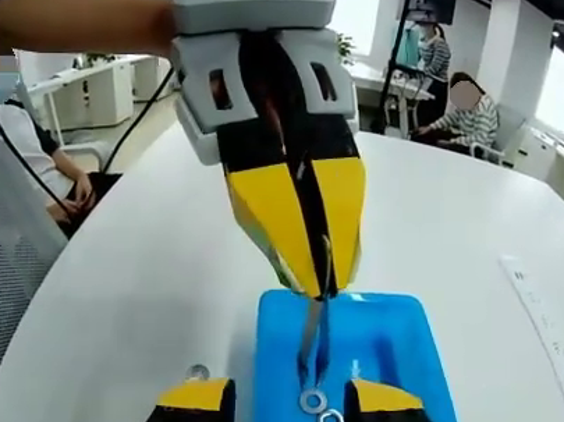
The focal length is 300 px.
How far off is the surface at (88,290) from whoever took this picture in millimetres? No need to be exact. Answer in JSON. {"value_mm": 237}
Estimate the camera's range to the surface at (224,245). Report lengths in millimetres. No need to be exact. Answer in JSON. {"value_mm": 311}
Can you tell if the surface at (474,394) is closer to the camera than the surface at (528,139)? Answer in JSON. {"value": true}
